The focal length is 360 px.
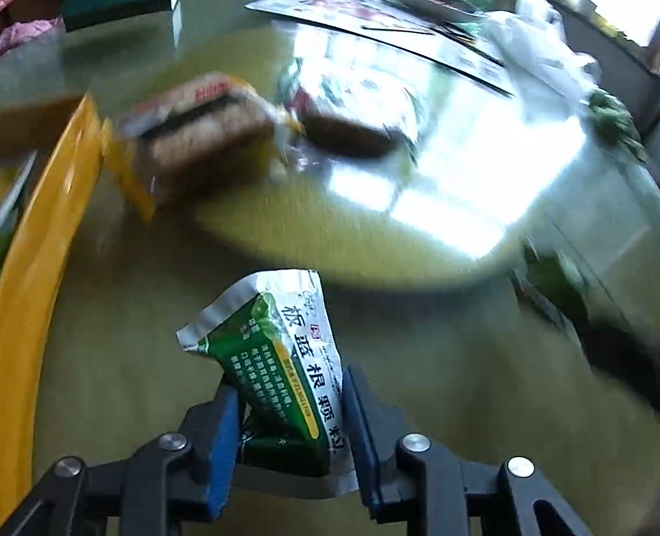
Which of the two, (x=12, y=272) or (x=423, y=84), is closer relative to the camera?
(x=12, y=272)

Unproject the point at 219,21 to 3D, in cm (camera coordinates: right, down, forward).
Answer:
(-11.0, -27.2, 30.5)

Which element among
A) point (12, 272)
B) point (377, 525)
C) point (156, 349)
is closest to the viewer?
point (12, 272)

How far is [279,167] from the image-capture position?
0.637 ft

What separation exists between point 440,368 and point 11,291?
0.189 meters

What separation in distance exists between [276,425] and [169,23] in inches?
16.33

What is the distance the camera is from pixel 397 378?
6.37 inches

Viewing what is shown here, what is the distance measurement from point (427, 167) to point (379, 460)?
0.190 metres

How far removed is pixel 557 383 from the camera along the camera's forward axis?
174 mm

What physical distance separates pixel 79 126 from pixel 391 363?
191 mm

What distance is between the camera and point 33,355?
95mm

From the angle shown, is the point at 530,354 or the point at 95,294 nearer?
the point at 95,294

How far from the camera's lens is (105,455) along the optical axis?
0.117 meters

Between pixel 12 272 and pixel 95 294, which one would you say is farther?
pixel 95 294

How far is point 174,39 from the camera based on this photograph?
10.86 inches

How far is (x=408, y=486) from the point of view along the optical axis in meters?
0.068

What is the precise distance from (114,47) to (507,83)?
427 mm

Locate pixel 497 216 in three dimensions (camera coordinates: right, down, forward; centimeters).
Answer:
(11.2, -3.5, 21.6)

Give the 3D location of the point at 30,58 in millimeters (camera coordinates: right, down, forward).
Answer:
(-347, -266, 253)

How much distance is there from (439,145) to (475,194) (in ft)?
0.147

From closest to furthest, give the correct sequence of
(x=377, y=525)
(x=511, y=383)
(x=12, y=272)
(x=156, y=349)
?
(x=12, y=272), (x=377, y=525), (x=156, y=349), (x=511, y=383)

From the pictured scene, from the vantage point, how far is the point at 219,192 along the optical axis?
17.7cm

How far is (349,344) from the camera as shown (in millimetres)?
166
